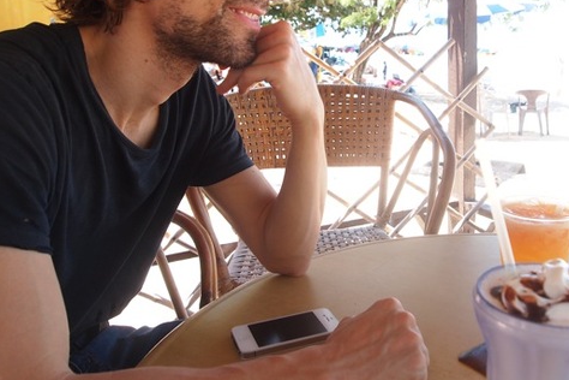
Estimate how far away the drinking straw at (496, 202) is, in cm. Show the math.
Opposite edges: (478, 140), (509, 264)
True span across the view ≈ 15.5 cm
Span in pixels = √((509 - 478)² + (264 - 140)²) = 128 px
Focal length ≈ 570 px
Depth = focal length × true span / span in pixels = 570 × 15.5 / 128 = 69.0 cm
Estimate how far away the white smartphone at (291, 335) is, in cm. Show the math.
Opposite edges: (234, 343), (338, 321)
True span across the view ≈ 15.2 cm
Span in pixels = √((338 - 234)² + (343 - 321)²) = 106 px
Depth = focal length × true span / span in pixels = 570 × 15.2 / 106 = 81.7 cm
